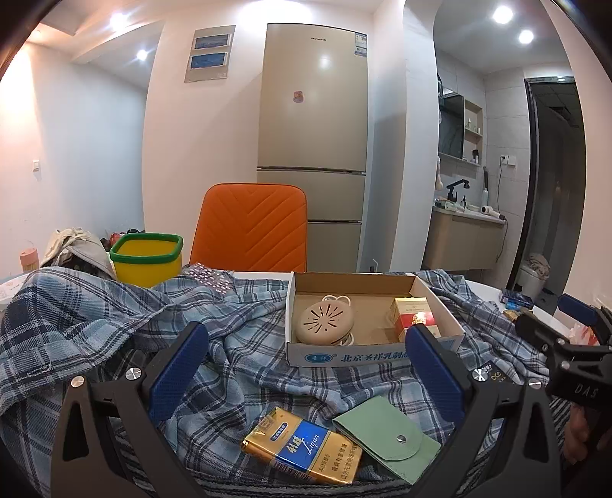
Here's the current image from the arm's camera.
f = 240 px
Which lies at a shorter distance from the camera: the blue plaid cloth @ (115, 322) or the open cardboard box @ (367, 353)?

blue plaid cloth

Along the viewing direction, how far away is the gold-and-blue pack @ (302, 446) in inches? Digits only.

5.3

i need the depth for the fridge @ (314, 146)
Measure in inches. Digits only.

39.1

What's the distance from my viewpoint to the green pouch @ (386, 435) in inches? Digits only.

6.0

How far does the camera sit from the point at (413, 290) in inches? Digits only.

16.3

